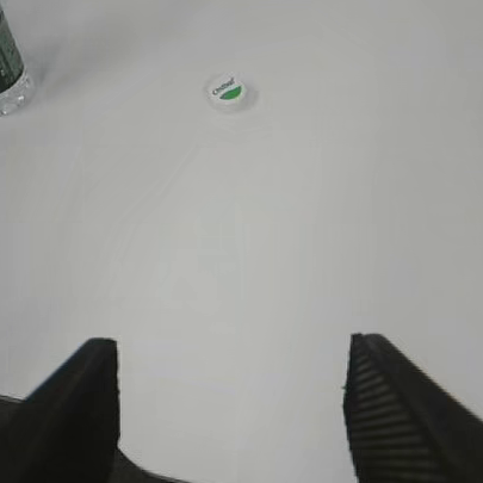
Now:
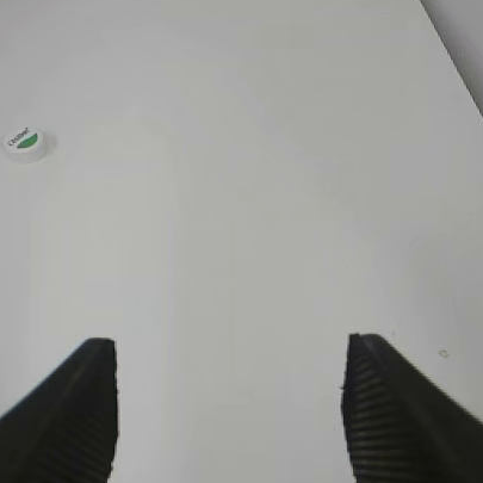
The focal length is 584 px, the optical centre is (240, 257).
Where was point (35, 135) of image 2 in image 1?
[239, 87]
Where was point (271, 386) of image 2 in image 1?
hidden
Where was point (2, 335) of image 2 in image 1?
[174, 286]
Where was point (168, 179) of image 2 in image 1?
[359, 162]
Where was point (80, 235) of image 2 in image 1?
[261, 203]
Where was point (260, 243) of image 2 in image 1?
[440, 255]
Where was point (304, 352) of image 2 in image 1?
[460, 386]
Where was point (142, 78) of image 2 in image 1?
[357, 42]
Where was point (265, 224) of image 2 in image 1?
[451, 235]
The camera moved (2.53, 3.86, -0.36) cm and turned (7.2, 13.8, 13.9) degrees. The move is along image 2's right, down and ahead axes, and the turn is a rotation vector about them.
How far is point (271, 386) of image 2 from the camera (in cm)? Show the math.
Same point in image 1: hidden, so can't triangulate
Estimated depth: about 35.1 cm
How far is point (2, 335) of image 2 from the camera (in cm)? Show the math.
Same point in image 1: (174, 286)
Lens distortion: small
With the camera's turn undone = (174, 286) rotated by (-7.2, -13.8, -13.9) degrees = (43, 398)
Disparity in y = 398 - 335 = 63 px
Pixels from centre = 398 - 257 = 141 px
Depth = (focal length * move down - pixels from centre * move ahead) / disparity = (584 * 3.86 - 141 * (-0.36)) / 63 = (2254.24 - (-50.76)) / 63 = 2305 / 63 = 36.6 cm
